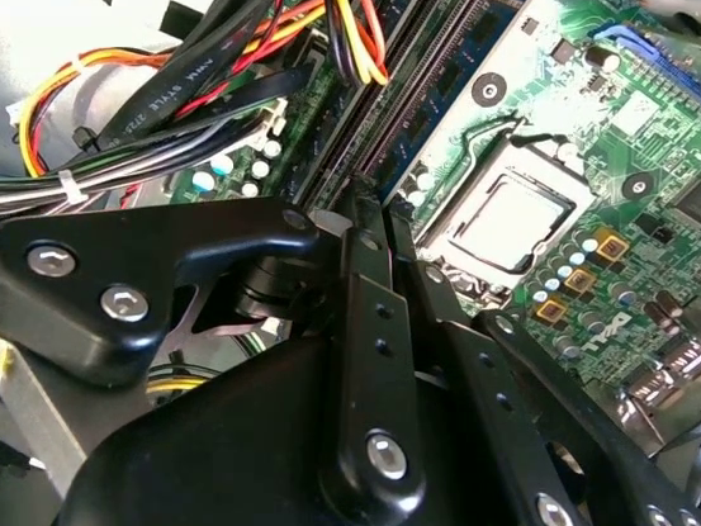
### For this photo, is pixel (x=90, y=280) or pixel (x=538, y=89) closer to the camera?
Looks like pixel (x=90, y=280).

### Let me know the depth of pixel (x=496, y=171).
Its depth is about 18.4 cm.

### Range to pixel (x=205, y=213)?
10.0 cm.

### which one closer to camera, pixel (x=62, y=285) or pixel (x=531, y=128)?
Pixel (x=62, y=285) is the nearer one.

